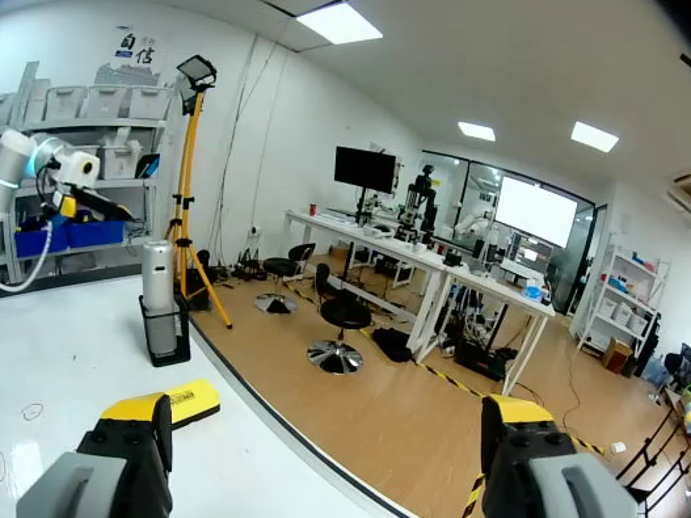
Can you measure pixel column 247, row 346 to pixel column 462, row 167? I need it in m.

5.3 m

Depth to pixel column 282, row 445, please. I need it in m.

0.3 m

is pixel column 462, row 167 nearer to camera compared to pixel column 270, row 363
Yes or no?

no

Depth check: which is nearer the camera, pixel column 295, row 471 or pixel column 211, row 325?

pixel column 295, row 471

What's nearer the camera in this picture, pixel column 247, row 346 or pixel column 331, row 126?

pixel column 247, row 346

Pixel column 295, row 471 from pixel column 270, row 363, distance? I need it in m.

1.4 m

